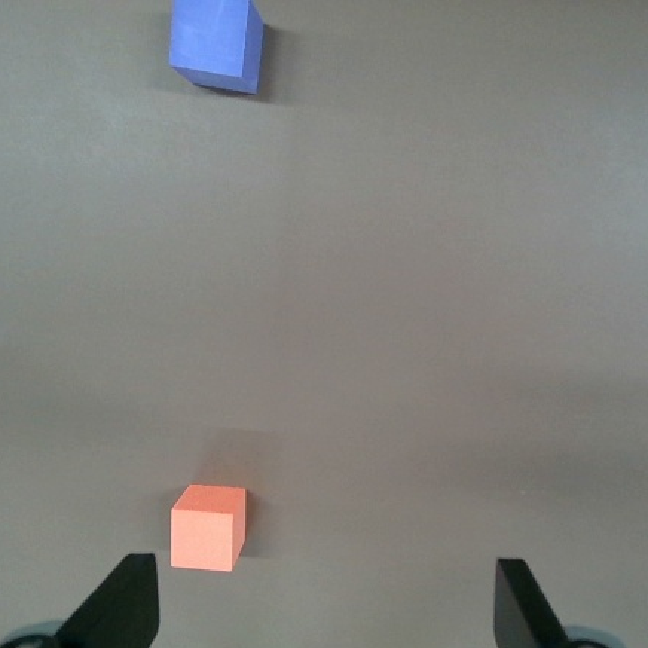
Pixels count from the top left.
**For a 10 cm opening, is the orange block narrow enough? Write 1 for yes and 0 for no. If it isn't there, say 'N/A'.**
1

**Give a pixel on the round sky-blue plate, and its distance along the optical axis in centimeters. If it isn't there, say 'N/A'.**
N/A

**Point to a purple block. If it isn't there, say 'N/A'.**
(216, 43)

